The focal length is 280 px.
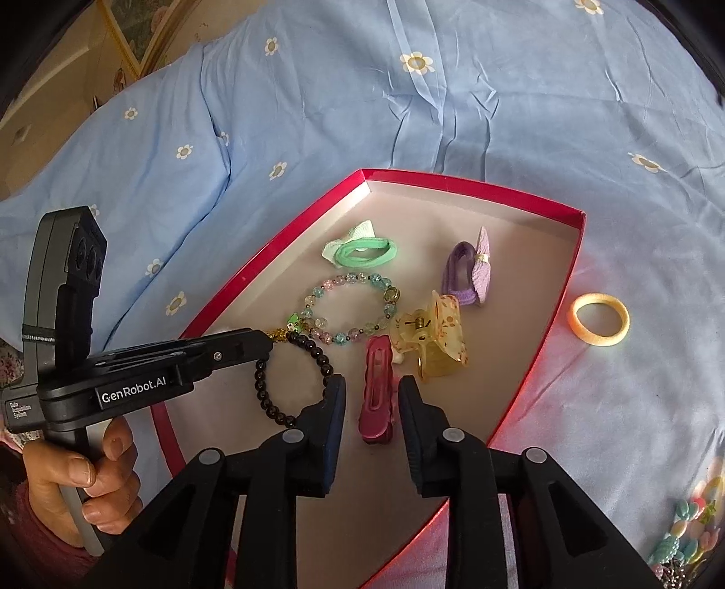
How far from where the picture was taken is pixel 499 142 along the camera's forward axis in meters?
0.250

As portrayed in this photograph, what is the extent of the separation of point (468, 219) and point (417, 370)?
126 millimetres

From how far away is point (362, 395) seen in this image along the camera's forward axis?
0.143 meters

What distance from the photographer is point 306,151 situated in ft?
1.439

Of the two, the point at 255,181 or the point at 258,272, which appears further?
the point at 255,181

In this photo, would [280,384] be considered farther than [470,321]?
Yes

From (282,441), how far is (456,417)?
0.080m

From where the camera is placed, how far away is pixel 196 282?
35.7cm

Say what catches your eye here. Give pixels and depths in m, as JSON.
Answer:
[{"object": "red box", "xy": [471, 185], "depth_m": 0.187}, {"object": "bedsheet", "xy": [345, 109], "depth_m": 0.368}, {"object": "pink hair clip", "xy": [377, 399], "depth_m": 0.128}]

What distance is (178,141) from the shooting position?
51.6 cm

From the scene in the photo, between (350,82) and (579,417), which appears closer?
(579,417)

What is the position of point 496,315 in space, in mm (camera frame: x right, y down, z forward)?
(70, 3, 141)

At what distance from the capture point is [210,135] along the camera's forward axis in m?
0.542

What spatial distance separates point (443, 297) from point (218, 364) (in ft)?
0.425

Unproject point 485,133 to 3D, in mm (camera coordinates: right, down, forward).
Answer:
(146, -220, 274)

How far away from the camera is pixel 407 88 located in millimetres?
301

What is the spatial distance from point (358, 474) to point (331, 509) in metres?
0.023

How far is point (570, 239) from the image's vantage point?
0.145 metres
